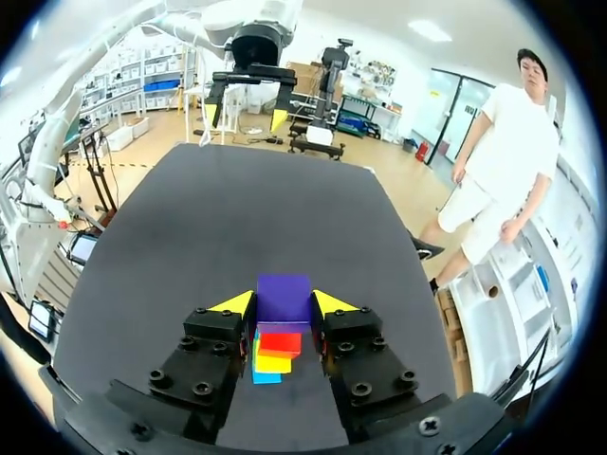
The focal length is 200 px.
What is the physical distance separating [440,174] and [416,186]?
5.294 ft

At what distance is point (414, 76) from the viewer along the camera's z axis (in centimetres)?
305.3

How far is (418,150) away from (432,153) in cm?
34.8

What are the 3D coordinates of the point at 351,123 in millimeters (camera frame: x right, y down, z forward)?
(1262, -2018, 3686)

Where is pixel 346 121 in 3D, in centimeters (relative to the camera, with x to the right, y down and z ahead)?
(115.0, -203.3, 364.9)

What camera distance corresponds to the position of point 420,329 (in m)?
0.256

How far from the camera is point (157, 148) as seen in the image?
2.095m

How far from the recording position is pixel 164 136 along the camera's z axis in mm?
2344

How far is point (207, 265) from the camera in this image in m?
0.290

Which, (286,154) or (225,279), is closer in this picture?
(225,279)

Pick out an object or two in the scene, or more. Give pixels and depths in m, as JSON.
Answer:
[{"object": "purple cube", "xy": [283, 299], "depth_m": 0.104}]

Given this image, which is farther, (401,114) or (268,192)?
(401,114)

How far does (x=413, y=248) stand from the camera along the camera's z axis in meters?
0.407

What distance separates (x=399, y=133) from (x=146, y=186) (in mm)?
5196

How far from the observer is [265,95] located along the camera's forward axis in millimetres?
3498

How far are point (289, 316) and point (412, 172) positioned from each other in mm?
3701

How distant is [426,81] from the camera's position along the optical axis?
3.059m

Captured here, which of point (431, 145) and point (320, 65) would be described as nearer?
point (320, 65)
